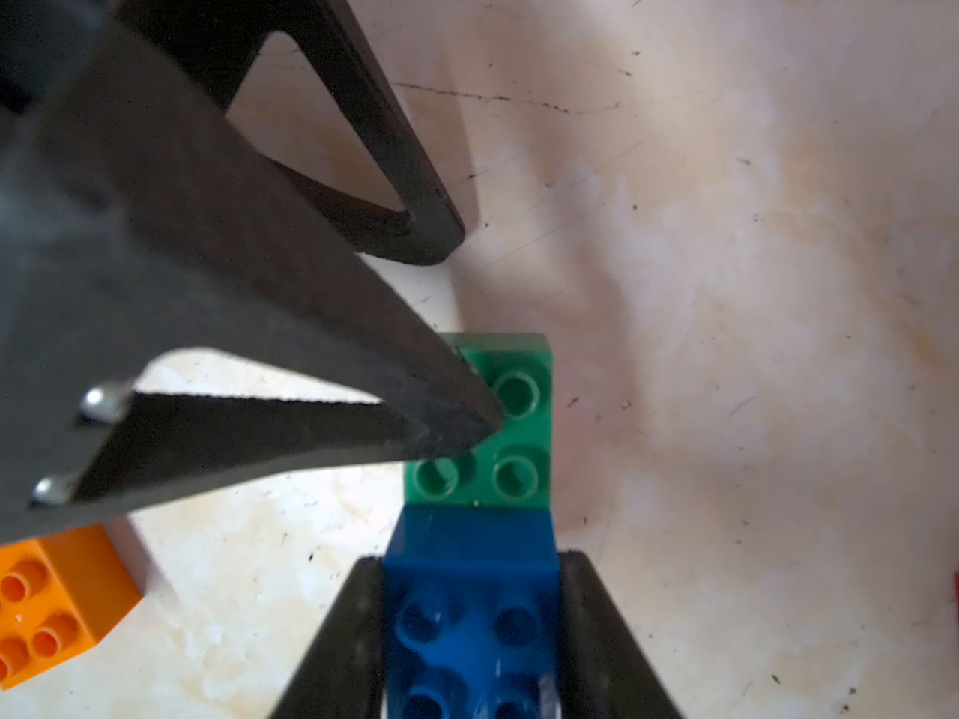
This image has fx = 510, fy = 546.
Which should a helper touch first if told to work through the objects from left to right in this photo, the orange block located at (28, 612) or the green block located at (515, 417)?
The orange block
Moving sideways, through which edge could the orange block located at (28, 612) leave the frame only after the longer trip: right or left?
Right
